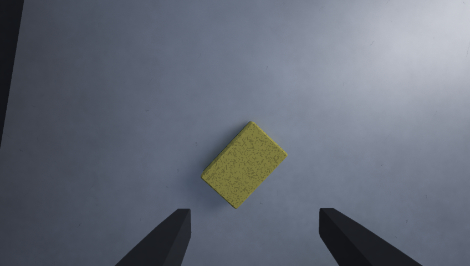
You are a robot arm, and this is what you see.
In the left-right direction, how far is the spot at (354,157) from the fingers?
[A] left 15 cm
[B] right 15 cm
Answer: B
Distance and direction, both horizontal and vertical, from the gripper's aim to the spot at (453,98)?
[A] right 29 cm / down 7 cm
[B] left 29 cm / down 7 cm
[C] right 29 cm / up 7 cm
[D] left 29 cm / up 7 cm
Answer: C
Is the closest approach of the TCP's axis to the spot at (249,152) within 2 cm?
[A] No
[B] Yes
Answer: B
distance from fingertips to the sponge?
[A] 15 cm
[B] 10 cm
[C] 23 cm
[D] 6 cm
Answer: A
